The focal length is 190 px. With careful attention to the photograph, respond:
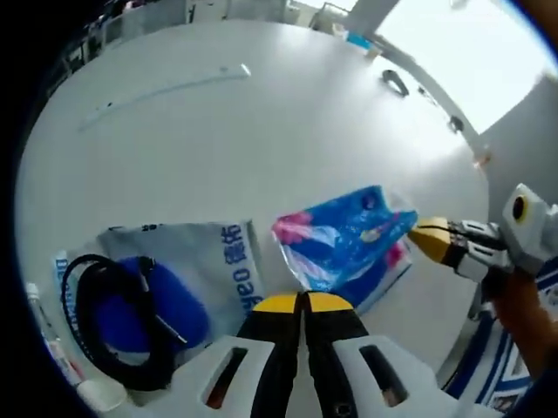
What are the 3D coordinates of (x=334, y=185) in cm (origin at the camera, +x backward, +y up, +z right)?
(-19.4, 3.1, 4.0)

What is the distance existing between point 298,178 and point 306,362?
0.17 meters

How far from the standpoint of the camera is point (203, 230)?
0.12 m

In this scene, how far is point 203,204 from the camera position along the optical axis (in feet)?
0.46

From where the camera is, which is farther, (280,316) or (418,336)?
(418,336)

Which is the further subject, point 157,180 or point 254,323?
point 157,180

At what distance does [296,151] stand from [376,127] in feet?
0.62

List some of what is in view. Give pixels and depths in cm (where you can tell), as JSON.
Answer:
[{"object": "coiled cable", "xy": [87, 335]}, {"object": "bench", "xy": [261, 131], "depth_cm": 19.0}, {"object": "wet-wipe packet", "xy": [344, 246], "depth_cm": 14.6}, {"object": "pouch", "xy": [187, 312], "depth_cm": 9.8}, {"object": "long strip", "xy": [166, 87], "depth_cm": 16.9}, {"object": "flat plastic bag", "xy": [205, 270], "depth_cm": 11.5}]

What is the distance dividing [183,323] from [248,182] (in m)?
0.13

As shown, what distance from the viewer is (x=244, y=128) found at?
0.602 ft

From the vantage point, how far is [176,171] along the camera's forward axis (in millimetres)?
141

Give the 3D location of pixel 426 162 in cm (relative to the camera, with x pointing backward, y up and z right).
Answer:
(-32.1, 11.4, 28.5)

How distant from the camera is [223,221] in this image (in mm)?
142

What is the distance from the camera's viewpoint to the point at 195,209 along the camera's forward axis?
13.7cm

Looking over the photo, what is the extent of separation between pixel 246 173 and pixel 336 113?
0.611 ft

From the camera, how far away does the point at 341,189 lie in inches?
7.73

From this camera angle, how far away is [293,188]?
175mm
